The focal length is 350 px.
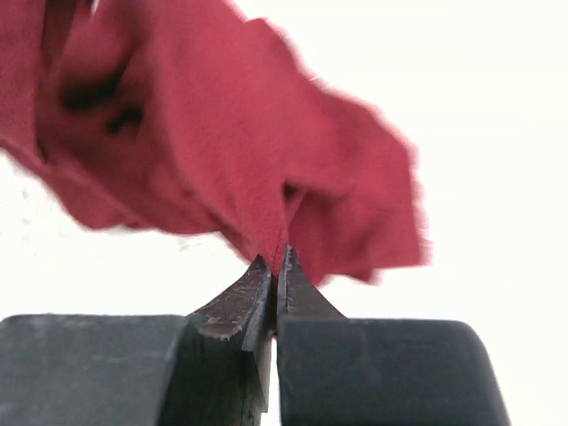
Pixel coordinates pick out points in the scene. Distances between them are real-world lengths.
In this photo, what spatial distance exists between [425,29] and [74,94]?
0.836ft

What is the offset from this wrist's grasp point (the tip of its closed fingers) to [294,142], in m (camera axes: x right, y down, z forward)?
(0.007, -0.061, 0.069)

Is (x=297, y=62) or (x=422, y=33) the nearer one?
(x=297, y=62)

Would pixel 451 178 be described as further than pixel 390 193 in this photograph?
Yes

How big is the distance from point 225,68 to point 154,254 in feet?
0.508

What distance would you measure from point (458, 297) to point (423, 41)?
205 mm

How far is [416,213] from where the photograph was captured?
0.268 metres

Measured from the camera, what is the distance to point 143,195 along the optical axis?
24.2 centimetres

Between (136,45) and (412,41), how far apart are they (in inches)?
7.72

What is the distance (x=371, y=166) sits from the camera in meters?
0.247

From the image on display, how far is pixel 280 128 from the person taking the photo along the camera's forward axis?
21.2 centimetres

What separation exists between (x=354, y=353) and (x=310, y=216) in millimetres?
225

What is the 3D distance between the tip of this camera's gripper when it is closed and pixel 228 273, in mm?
140

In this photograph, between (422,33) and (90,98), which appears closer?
(90,98)

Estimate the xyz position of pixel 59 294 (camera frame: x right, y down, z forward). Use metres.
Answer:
(-0.186, 0.067, 0.277)

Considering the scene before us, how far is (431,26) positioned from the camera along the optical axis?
26.1 cm

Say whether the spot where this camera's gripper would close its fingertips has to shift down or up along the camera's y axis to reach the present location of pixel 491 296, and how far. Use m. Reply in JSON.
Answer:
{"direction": "down", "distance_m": 0.052}

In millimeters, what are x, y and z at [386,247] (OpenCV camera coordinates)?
(72, 27, 263)

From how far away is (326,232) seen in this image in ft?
0.848

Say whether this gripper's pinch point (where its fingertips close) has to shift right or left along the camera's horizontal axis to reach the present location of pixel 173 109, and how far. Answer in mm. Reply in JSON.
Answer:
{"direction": "left", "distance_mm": 63}

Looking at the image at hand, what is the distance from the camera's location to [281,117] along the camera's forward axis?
214 millimetres

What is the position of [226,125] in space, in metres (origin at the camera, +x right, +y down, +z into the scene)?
(-0.036, -0.048, 0.196)

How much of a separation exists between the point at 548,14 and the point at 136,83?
0.306 meters

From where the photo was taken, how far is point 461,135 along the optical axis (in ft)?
0.889

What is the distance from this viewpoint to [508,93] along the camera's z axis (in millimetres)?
268

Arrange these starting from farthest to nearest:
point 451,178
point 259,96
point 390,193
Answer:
point 451,178, point 390,193, point 259,96

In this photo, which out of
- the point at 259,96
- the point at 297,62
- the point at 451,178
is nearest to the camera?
the point at 259,96
